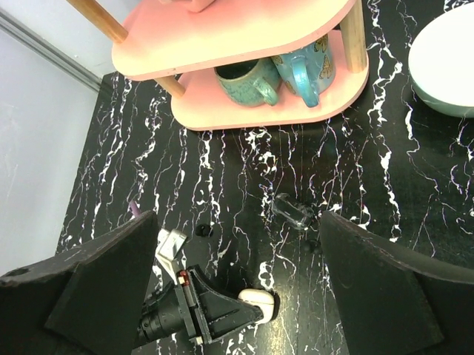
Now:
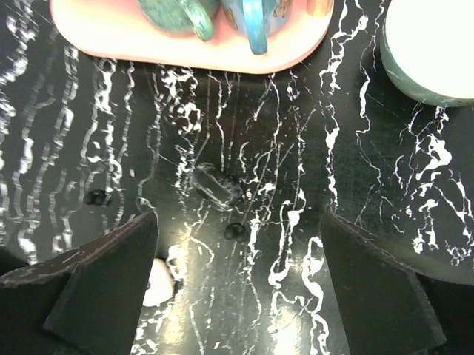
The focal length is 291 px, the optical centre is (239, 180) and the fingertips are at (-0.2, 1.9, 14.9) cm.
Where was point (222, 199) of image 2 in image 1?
[298, 219]
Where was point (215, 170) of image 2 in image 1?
[290, 197]
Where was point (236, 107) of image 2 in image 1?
[302, 149]
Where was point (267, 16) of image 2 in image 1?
[316, 80]
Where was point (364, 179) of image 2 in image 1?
[421, 190]
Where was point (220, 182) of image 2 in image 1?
[295, 205]
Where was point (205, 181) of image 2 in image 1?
[283, 206]
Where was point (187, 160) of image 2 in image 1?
[268, 194]
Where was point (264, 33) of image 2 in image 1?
[313, 91]
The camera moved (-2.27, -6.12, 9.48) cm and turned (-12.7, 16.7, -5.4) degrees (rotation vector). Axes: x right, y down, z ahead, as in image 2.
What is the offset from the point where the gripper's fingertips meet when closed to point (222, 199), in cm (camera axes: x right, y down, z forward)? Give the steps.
In image 1: (298, 219)
Lens distortion: small
Without the rotation = (298, 219) rotated by (12.7, -16.7, 5.4) degrees = (211, 155)
Parallax in y = 155 - 199 = -44 px
Pixels from centre = 155 - 180 = -25 px
Depth = (focal length * move down - pixels from centre * move ahead) / parallax = (291 * (-6.12) - (-25) * 9.48) / (-44) = (-1780.92 - (-237)) / (-44) = -1543.92 / (-44) = 35.1 cm
Right of the camera = (x - centre x) * depth / focal length = (222 - 239) * 35.1 / 291 = -2.1 cm
Down from the camera = (y - centre y) * depth / focal length = (199 - 180) * 35.1 / 291 = 2.3 cm
Offset = (right, down, depth) - fingertips = (-2.1, 2.3, 35.1) - (-0.2, 1.9, 14.9) = (-1.9, 0.4, 20.2) cm
Between the fingers? no
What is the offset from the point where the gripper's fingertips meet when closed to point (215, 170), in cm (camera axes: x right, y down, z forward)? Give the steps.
In image 1: (290, 197)
Lens distortion: small
Without the rotation = (290, 197) rotated by (12.7, -16.7, 5.4) degrees = (206, 133)
Parallax in y = 133 - 170 = -37 px
Pixels from centre = 133 - 180 = -47 px
Depth = (focal length * move down - pixels from centre * move ahead) / parallax = (291 * (-6.12) - (-47) * 9.48) / (-37) = (-1780.92 - (-445.56)) / (-37) = -1335.36 / (-37) = 36.1 cm
Right of the camera = (x - centre x) * depth / focal length = (215 - 239) * 36.1 / 291 = -3.0 cm
Down from the camera = (y - centre y) * depth / focal length = (170 - 180) * 36.1 / 291 = -1.2 cm
Offset = (right, down, depth) - fingertips = (-3.0, -1.2, 36.1) - (-0.2, 1.9, 14.9) = (-2.8, -3.1, 21.2) cm
Between the fingers? no
